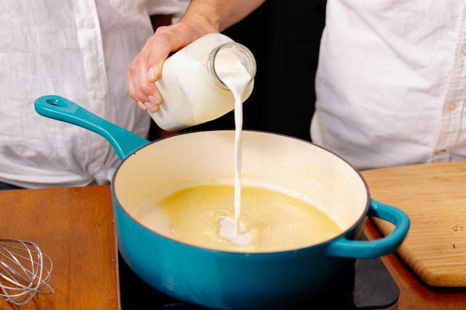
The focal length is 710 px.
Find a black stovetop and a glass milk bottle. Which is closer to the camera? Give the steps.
Black stovetop: at (342, 295), depth ≈ 71.3 cm
Glass milk bottle: at (200, 82), depth ≈ 79.5 cm
Compare the depths: 71.3 < 79.5
Closer: black stovetop
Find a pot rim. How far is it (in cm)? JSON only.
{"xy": [231, 252], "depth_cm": 63.3}
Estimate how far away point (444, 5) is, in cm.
99.9
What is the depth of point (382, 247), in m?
0.644
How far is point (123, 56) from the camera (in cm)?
109.6
